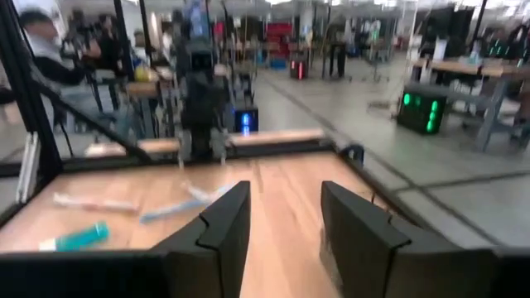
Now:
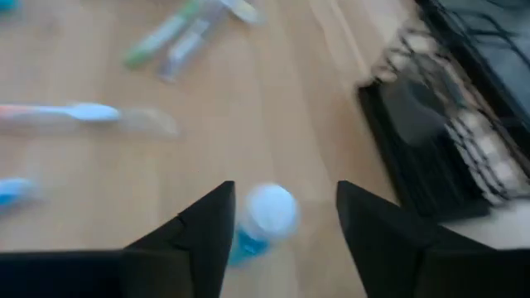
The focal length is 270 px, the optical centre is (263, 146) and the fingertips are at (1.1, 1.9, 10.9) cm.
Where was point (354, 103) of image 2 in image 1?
[320, 264]
